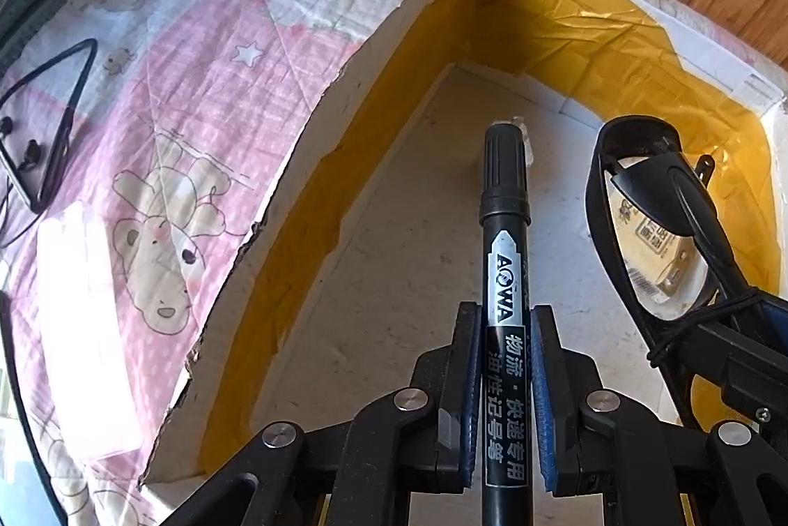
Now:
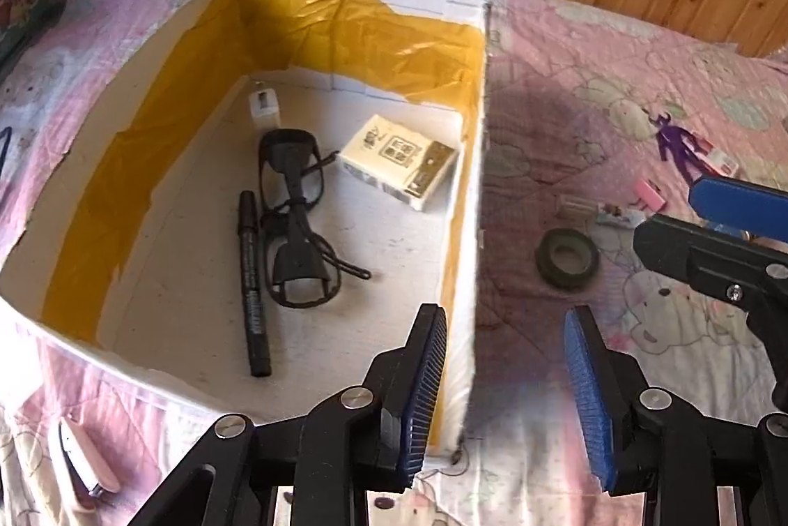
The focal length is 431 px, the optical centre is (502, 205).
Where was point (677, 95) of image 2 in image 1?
out of view
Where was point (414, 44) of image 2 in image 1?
[682, 106]
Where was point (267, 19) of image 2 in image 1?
[513, 9]
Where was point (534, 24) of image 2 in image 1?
hidden
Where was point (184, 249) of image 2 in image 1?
[373, 303]
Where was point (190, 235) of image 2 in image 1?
[381, 284]
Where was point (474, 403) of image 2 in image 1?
hidden
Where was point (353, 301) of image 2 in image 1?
hidden
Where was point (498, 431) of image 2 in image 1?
out of view
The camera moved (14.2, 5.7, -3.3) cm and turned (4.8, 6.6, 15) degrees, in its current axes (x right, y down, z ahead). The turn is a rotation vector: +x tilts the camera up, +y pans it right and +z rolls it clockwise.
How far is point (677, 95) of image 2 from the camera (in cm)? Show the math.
In image 1: out of view, so can't triangulate
Depth ~ 49.9 cm
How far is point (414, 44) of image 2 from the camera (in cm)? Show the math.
In image 1: (682, 106)
Lens distortion: too large to triangulate
Depth ~ 31.8 cm
